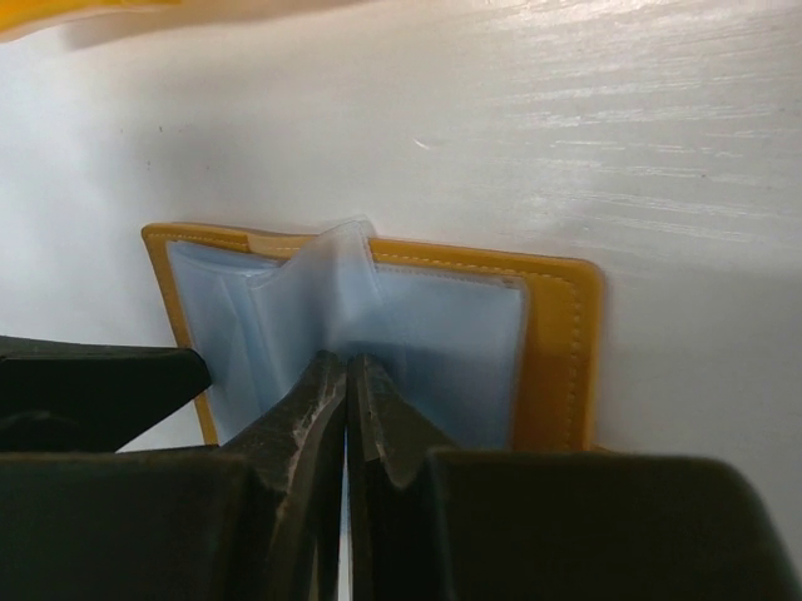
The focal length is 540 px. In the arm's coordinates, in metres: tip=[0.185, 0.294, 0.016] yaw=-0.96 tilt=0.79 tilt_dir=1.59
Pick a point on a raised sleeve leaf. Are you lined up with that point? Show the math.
Raised sleeve leaf: pixel (338, 282)
Going straight down, the gripper lands at: (350, 362)
Offset right in the picture ~ -0.006 m
Offset up in the picture ~ 0.021 m
Picture right, in the arm's axes = (cos(yaw), sin(yaw)) = (cos(-0.96), sin(-0.96)) = (0.574, -0.819)
Picture up, in the arm's axes = (-sin(yaw), cos(yaw)) = (0.819, 0.574)
Move = offset right * picture right + offset up * picture up = -0.006 * (0.574, -0.819) + 0.021 * (0.819, 0.574) = (0.014, 0.017) m
New position = tip + move = (0.185, 0.294) + (0.014, 0.017) = (0.199, 0.311) m
Length of the move = sqrt(0.014**2 + 0.017**2) = 0.022 m
Lined up (within 0.02 m)? 0.022 >= 0.02, so no
